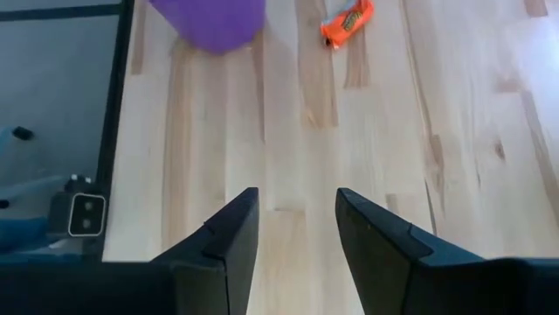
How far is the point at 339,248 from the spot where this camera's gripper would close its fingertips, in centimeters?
21.0

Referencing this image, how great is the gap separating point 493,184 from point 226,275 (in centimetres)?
33.8

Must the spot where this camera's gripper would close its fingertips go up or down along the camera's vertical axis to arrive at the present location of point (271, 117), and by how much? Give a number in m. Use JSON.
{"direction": "up", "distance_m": 0.066}

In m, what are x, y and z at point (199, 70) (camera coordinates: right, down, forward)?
(-0.103, -0.112, 0.367)

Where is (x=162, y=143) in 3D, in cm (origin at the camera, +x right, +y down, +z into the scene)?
(-14.1, -1.7, 34.5)

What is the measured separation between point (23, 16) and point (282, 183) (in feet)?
6.764

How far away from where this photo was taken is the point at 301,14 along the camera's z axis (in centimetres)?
37.6

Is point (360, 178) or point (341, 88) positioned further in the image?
point (341, 88)

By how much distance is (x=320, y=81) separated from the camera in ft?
1.141

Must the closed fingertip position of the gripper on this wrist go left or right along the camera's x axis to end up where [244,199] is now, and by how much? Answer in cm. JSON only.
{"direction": "left", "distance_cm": 2.2}

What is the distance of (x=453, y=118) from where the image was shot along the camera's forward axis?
32.1 cm

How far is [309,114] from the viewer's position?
33.8 cm

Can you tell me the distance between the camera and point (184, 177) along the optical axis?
332 mm

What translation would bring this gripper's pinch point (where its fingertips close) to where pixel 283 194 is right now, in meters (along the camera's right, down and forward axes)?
(-0.005, 0.023, 0.208)

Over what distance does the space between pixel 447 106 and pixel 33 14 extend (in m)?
2.119

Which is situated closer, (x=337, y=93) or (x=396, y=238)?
(x=396, y=238)

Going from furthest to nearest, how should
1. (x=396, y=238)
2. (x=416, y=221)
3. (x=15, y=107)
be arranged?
(x=15, y=107) → (x=416, y=221) → (x=396, y=238)

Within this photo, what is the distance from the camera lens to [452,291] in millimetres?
46

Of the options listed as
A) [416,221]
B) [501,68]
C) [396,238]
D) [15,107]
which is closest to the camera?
[396,238]

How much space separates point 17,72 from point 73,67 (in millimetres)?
309

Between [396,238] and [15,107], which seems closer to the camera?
[396,238]

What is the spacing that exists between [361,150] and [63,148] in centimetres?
144.9

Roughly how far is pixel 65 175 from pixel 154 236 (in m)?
1.231

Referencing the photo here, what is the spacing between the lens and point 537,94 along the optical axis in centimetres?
31.9

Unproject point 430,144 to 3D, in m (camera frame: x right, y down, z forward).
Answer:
(0.170, -0.014, 0.316)

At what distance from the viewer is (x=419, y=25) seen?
0.356 m

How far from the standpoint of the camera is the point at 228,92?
0.356 meters
